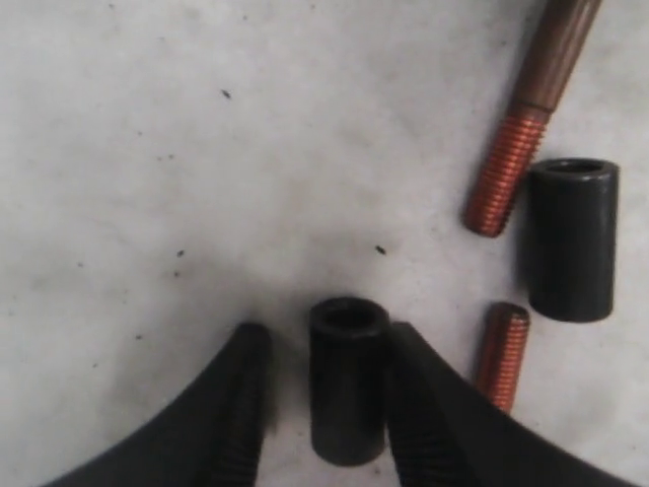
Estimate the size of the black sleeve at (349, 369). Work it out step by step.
Real size ~ 3.8 cm
Edges: (349, 296), (351, 466)
Size in pixels = sqrt((351 - 349)**2 + (466 - 296)**2) = 170 px
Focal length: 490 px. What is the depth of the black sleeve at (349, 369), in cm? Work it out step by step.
Distance from the camera = focal length * real size / size in pixels = 490 * 3.8 / 170 = 11.0 cm
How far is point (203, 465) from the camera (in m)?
0.06
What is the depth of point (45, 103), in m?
0.09
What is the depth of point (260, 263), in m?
0.11
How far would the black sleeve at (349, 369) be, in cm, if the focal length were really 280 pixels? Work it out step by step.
Distance from the camera = focal length * real size / size in pixels = 280 * 3.8 / 170 = 6.3 cm
